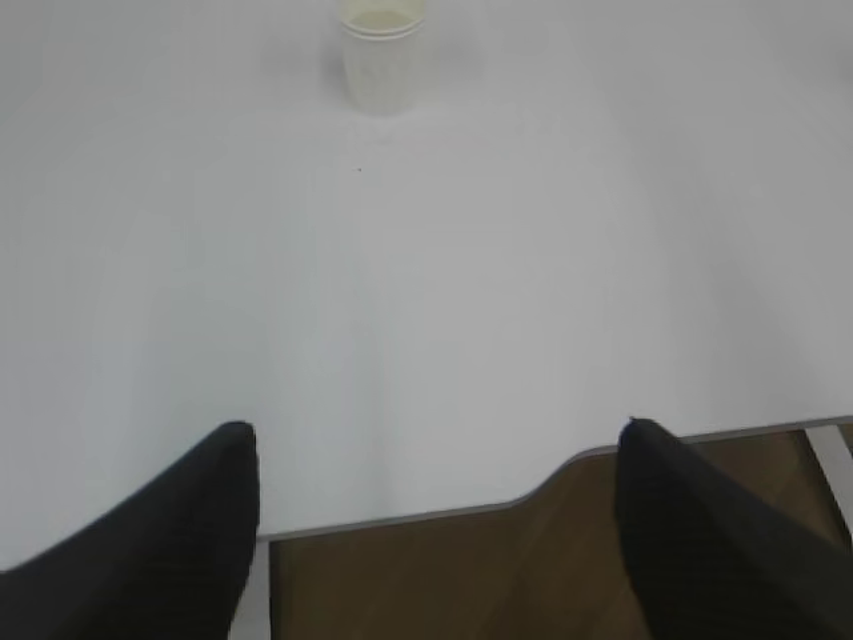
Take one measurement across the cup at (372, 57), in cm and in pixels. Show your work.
True span ≈ 5.7 cm
Endpoints: (343, 57), (419, 57)
Apparent span = 419 − 343 = 76 px
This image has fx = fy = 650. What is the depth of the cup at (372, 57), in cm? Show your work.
Distance = focal length × true span / apparent span = 650 × 5.7 / 76 = 48.8 cm
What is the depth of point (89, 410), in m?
0.396
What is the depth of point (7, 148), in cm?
49.9
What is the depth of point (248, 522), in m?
0.113
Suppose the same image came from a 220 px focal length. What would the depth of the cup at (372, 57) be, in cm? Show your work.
Distance = focal length × true span / apparent span = 220 × 5.7 / 76 = 16.5 cm
